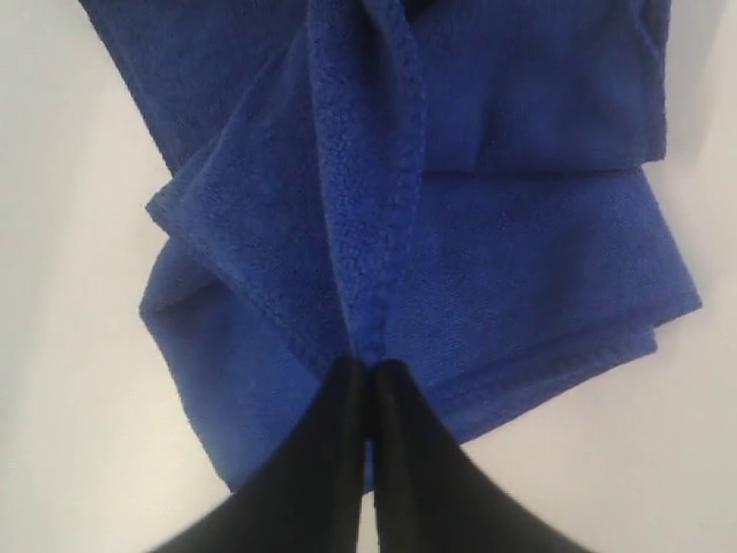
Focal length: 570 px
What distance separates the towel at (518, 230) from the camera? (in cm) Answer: 18.2 cm
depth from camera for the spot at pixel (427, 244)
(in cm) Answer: 18.6 cm
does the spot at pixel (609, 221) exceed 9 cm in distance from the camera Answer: yes
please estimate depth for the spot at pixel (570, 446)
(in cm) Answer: 19.5 cm
